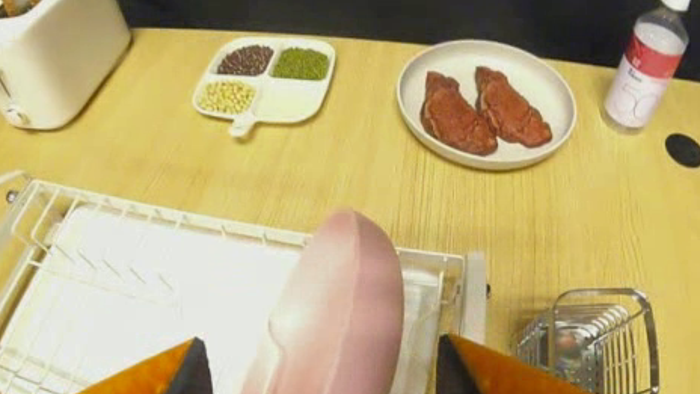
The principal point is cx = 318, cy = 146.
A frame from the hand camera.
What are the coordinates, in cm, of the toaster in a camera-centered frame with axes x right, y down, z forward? (-29.3, -12.5, 46.7)
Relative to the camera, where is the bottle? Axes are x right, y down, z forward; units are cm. (30.8, -9.4, 38.8)
